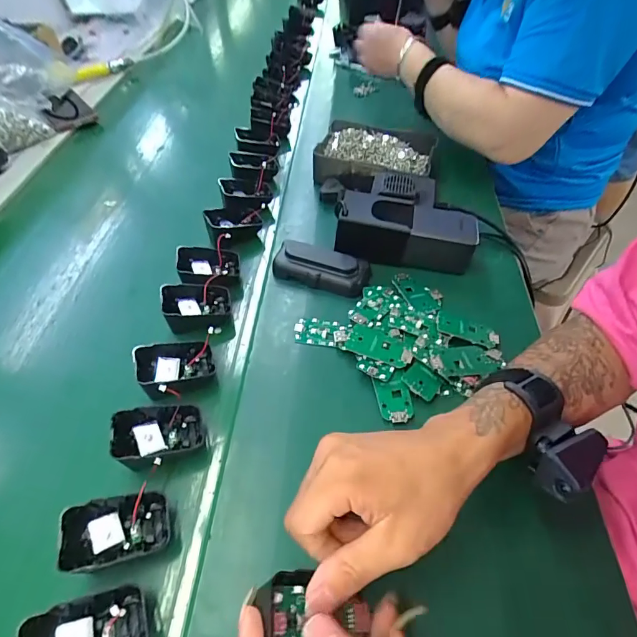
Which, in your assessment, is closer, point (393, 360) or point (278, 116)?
point (393, 360)

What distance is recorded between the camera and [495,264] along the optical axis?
0.51 m

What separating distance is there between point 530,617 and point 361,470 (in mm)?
187

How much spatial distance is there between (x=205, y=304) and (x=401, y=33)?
0.51 meters

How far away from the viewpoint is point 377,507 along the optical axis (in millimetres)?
226

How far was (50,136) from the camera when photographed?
0.72 meters

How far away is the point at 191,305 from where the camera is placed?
1.428ft

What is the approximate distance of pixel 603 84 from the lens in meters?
0.52

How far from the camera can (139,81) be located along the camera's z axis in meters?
0.94

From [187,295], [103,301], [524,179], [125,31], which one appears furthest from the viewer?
[125,31]

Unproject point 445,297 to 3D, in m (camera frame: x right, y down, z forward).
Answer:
(0.141, -0.023, 0.460)

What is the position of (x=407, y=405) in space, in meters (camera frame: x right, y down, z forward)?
(0.080, 0.078, 0.373)

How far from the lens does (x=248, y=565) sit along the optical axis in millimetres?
302

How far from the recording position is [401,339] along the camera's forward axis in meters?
0.41

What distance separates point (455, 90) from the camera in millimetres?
557

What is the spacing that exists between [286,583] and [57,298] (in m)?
0.42

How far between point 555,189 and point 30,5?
1.41 m

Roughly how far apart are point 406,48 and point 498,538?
0.64 metres

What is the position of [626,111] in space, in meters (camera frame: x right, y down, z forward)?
(0.449, -0.302, 0.607)

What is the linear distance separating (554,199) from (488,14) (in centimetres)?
30.9

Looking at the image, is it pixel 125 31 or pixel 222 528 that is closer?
pixel 222 528

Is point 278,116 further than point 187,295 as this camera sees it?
Yes

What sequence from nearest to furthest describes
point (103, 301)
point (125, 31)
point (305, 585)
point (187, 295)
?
1. point (305, 585)
2. point (187, 295)
3. point (103, 301)
4. point (125, 31)
